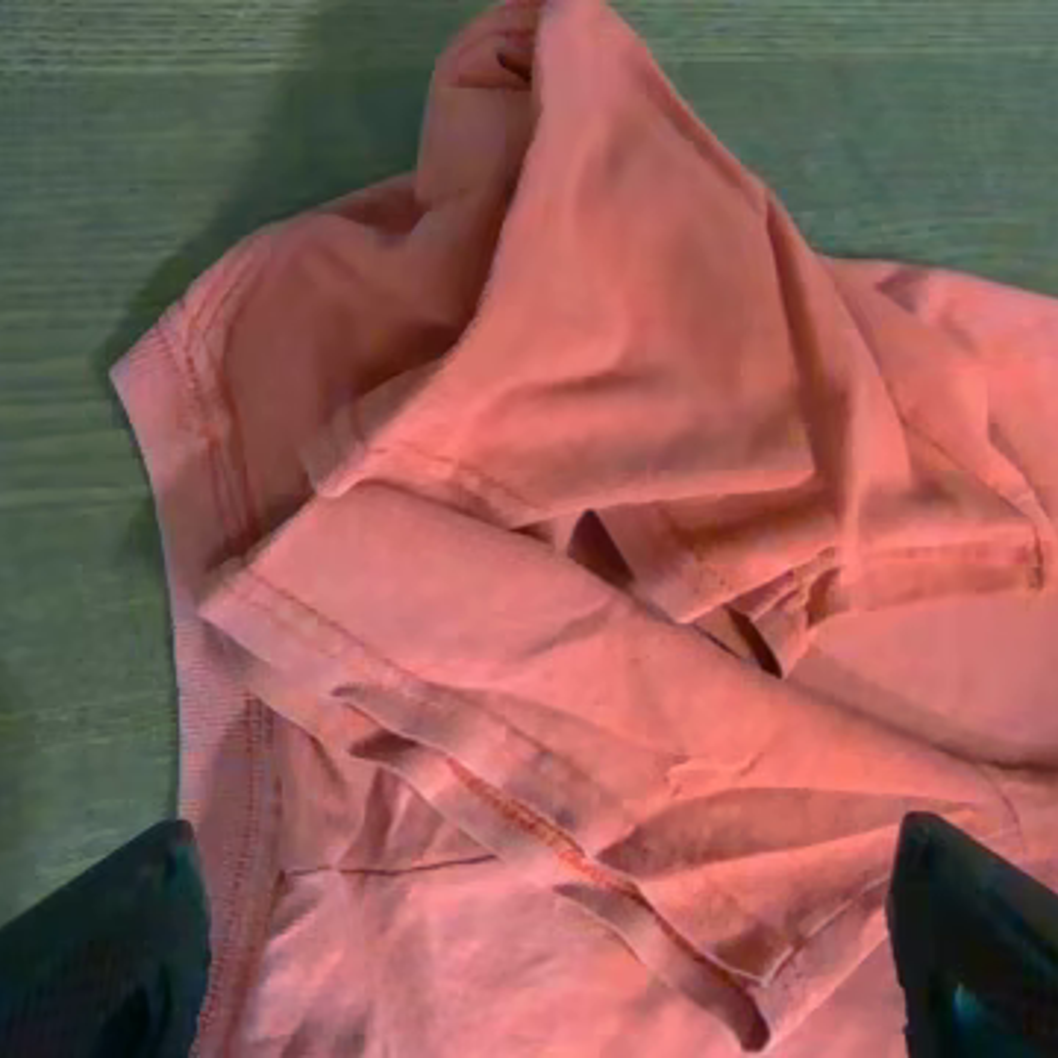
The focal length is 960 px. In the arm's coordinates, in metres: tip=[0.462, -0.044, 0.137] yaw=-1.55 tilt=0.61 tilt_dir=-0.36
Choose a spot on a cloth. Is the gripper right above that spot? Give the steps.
Cloth: pixel (718, 545)
Going straight down, the gripper lands at: (409, 735)
Gap right in the picture ≈ 0.074 m
Gap up in the picture ≈ 0.045 m
Picture right, in the arm's axes = (cos(yaw), sin(yaw)) = (cos(-1.55), sin(-1.55)) = (0.021, -1.000)
Picture up, in the arm's axes = (-sin(yaw), cos(yaw)) = (1.000, 0.021)
Move = gap right * picture right + gap up * picture up = 0.074 * (0.021, -1.000) + 0.045 * (1.000, 0.021) = (0.047, -0.073) m
Goal = tip + move = (0.462, -0.044) + (0.047, -0.073) = (0.509, -0.117) m
Distance to move = sqrt(0.047^2 + (-0.073)^2) = 0.087 m
Lined up (within 0.02 m)? 0.087 >= 0.02, so no
